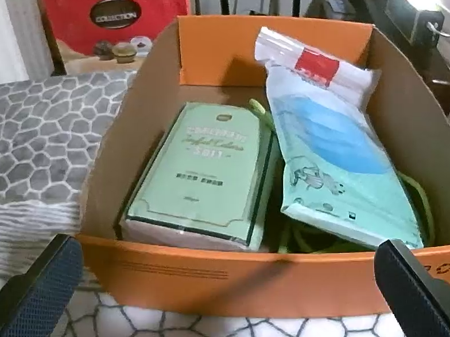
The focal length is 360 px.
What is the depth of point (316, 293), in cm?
18.5
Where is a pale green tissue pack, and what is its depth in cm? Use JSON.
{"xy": [201, 193], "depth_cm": 21.2}
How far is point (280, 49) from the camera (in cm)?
34.9
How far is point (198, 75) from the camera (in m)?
0.425
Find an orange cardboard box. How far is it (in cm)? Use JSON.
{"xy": [201, 58], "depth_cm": 41.3}
